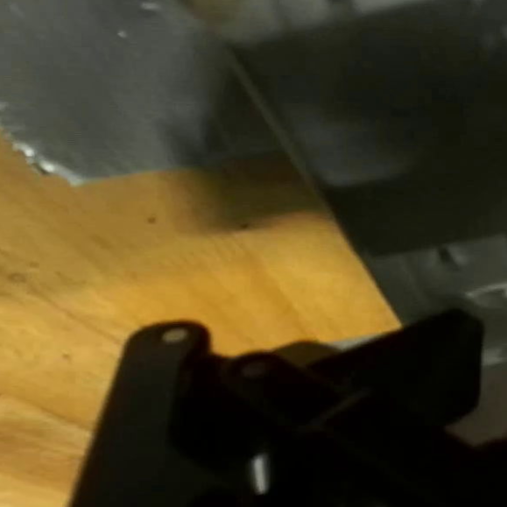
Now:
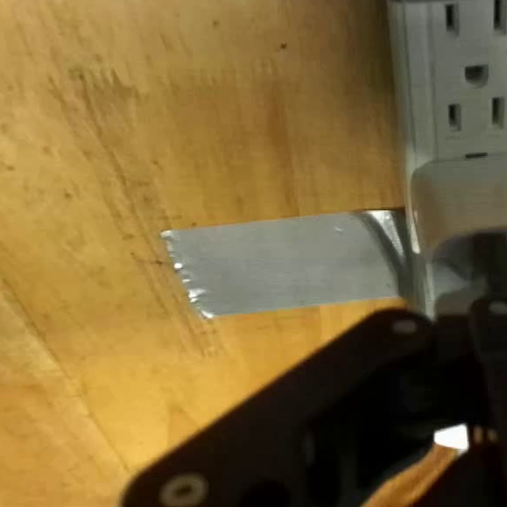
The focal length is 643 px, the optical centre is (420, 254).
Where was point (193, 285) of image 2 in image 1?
hidden
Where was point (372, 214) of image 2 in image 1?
hidden
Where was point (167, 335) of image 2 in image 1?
hidden
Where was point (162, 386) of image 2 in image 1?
hidden
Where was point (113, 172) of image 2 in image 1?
[102, 336]
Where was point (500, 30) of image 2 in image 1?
out of view
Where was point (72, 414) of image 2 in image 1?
hidden
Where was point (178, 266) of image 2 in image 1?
hidden
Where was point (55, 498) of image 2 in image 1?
hidden
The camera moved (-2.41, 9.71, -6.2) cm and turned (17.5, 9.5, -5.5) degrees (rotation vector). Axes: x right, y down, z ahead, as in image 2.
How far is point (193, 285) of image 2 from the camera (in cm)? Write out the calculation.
Match in image 1: hidden, so can't triangulate
Depth ~ 25.9 cm
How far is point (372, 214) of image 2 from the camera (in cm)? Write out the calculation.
Match in image 1: hidden, so can't triangulate
Depth ~ 24.4 cm
